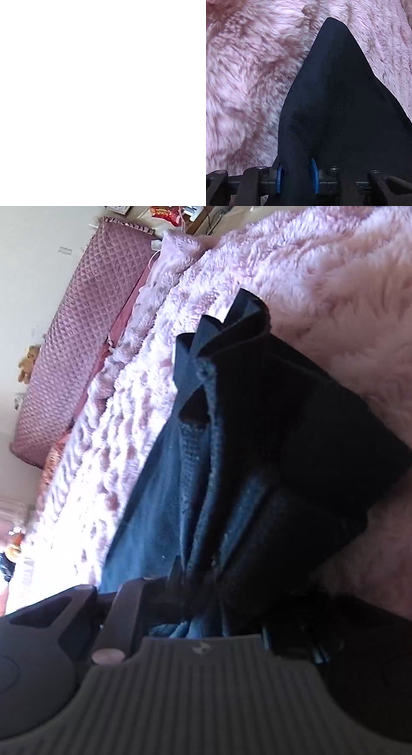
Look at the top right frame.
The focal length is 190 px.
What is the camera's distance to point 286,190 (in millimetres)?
101

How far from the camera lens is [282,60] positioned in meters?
0.127

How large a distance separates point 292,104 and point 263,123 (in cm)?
2.5

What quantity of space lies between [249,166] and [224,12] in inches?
3.70

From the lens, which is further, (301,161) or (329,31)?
(329,31)

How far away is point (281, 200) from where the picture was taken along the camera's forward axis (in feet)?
0.324

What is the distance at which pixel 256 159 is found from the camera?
4.42 inches

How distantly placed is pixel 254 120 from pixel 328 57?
0.079 metres

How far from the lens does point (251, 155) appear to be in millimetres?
109

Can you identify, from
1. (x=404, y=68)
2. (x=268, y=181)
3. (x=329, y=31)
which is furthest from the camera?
(x=404, y=68)

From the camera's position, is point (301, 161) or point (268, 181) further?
point (301, 161)

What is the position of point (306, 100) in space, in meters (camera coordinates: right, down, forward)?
(-0.002, -0.001, 0.135)

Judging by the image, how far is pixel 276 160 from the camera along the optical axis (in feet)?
0.386

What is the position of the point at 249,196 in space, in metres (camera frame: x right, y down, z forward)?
(-0.024, 0.038, 0.067)

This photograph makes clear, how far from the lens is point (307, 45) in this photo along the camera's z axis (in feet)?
0.474

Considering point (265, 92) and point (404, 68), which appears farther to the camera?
point (404, 68)

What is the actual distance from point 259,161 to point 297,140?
0.095ft

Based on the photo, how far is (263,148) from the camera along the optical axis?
0.380 feet

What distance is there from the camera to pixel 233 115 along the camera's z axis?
0.098m

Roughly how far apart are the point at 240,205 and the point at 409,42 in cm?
52.9

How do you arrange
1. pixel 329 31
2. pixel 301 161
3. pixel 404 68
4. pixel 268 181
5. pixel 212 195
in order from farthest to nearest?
1. pixel 404 68
2. pixel 329 31
3. pixel 301 161
4. pixel 268 181
5. pixel 212 195

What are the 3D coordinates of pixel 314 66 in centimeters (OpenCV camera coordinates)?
(0.5, -2.8, 14.3)

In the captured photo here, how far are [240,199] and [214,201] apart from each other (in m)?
0.012
